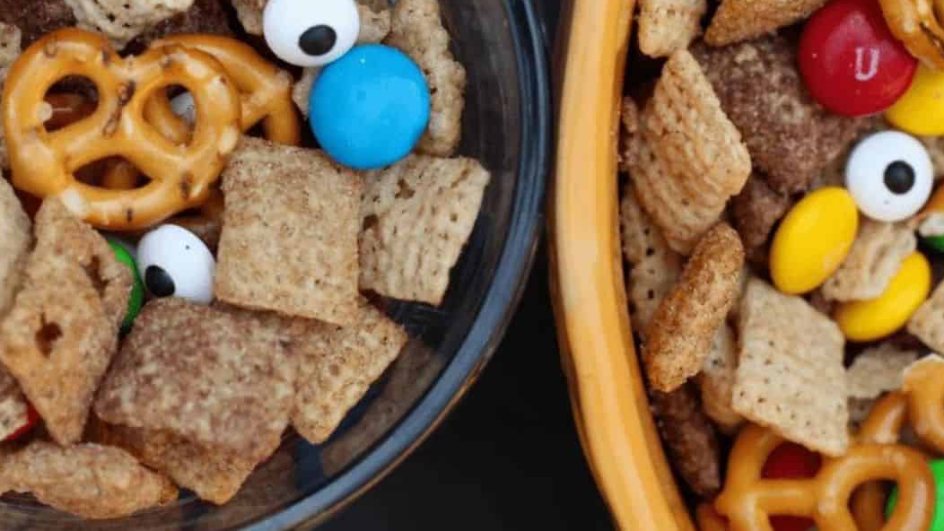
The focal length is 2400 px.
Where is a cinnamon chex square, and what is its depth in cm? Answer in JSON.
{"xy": [201, 378], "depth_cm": 24.8}
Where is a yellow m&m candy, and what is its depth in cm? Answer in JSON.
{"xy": [813, 239], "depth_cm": 26.6}
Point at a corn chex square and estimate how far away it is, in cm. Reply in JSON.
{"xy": [64, 318], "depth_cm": 24.4}
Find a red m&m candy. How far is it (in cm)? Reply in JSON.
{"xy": [853, 57], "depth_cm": 26.1}
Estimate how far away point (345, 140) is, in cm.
25.6
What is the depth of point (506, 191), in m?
0.267
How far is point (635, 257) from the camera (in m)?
0.269
